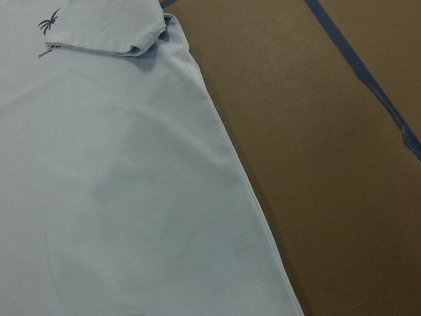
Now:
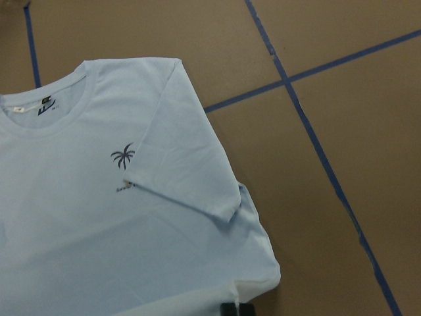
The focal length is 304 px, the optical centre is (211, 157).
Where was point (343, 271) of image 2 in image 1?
[377, 198]
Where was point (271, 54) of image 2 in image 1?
out of view
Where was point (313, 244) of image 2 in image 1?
[319, 159]
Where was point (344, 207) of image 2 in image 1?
[371, 96]
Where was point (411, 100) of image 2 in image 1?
out of view
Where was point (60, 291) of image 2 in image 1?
out of view
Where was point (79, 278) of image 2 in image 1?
out of view
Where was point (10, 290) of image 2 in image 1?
out of view
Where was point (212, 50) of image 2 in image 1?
out of view
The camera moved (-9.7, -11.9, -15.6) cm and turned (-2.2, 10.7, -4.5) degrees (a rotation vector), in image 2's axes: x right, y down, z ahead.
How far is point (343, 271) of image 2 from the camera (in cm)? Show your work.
Same point in image 1: (377, 198)
Lens distortion: small
Without the rotation = (377, 198) rotated by (2.2, -10.7, 4.5) degrees = (306, 193)
Parallax in y = 193 − 271 = -78 px
Pixels from centre = 193 − 157 = 36 px
Depth = (focal length × move down − pixels from centre × move ahead) / parallax = (304 × (-11.9) − 36 × (-15.6)) / (-78) = (-3617.6 − (-561.6)) / (-78) = -3056 / (-78) = 39.2 cm
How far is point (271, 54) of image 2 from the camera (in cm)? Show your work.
Same point in image 1: out of view, so can't triangulate
Depth ≈ 50.3 cm
